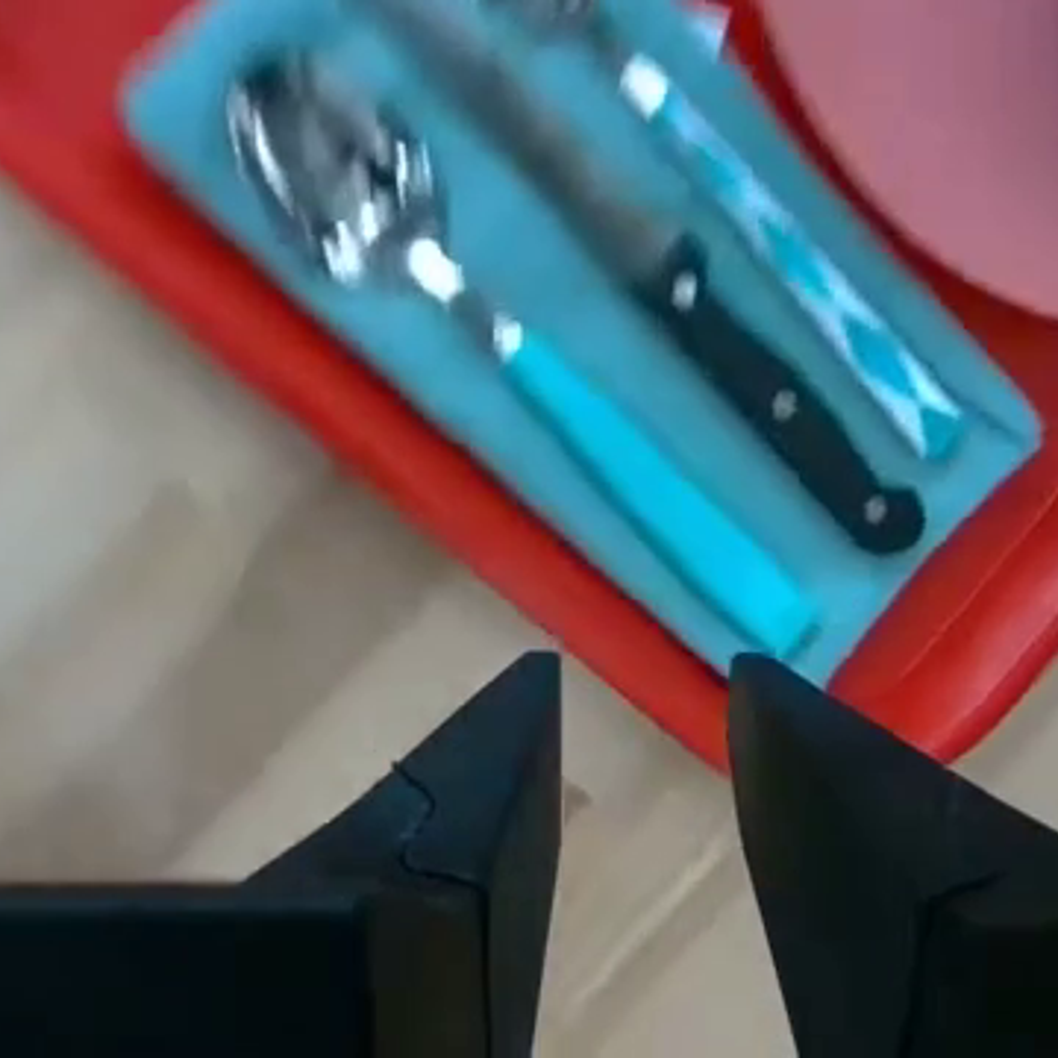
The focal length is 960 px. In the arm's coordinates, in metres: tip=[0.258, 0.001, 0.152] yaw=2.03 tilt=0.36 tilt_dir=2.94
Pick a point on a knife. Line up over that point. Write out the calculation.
Knife: at (653, 254)
Spot straight below the gripper: (494, 578)
Offset right in the image ≈ 0.042 m
Offset up in the image ≈ 0.083 m
Image right, in the arm's axes = (cos(yaw), sin(yaw)) = (cos(2.03), sin(2.03)) = (-0.443, 0.896)
Image up, in the arm's axes = (-sin(yaw), cos(yaw)) = (-0.896, -0.443)
Move = offset right · image right + offset up · image up = 0.042 · (-0.443, 0.896) + 0.083 · (-0.896, -0.443) = (-0.093, 0.001) m
Target = tip + move = (0.258, 0.001) + (-0.093, 0.001) = (0.165, 0.002) m
Length of the move = √((-0.093)² + 0.001²) = 0.093 m
Already lined up (within 0.02 m)? 0.093 ≥ 0.02, so no
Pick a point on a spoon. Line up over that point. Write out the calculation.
Spoon: at (333, 157)
Spot straight below the gripper: (494, 578)
Offset right in the image ≈ -0.038 m
Offset up in the image ≈ 0.102 m
Image right, in the arm's axes = (cos(yaw), sin(yaw)) = (cos(2.03), sin(2.03)) = (-0.443, 0.896)
Image up, in the arm's axes = (-sin(yaw), cos(yaw)) = (-0.896, -0.443)
Move = offset right · image right + offset up · image up = -0.038 · (-0.443, 0.896) + 0.102 · (-0.896, -0.443) = (-0.075, -0.079) m
Target = tip + move = (0.258, 0.001) + (-0.075, -0.079) = (0.183, -0.078) m
Length of the move = √((-0.075)² + (-0.079)²) = 0.109 m
Already lined up (within 0.02 m)? 0.109 ≥ 0.02, so no
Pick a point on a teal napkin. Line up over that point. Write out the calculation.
Teal napkin: at (521, 254)
Spot straight below the gripper: (494, 578)
Offset right in the image ≈ 0.007 m
Offset up in the image ≈ 0.081 m
Image right, in the arm's axes = (cos(yaw), sin(yaw)) = (cos(2.03), sin(2.03)) = (-0.443, 0.896)
Image up, in the arm's axes = (-sin(yaw), cos(yaw)) = (-0.896, -0.443)
Move = offset right · image right + offset up · image up = 0.007 · (-0.443, 0.896) + 0.081 · (-0.896, -0.443) = (-0.076, -0.030) m
Target = tip + move = (0.258, 0.001) + (-0.076, -0.030) = (0.182, -0.029) m
Length of the move = √((-0.076)² + (-0.030)²) = 0.082 m
Already lined up (within 0.02 m)? 0.082 ≥ 0.02, so no
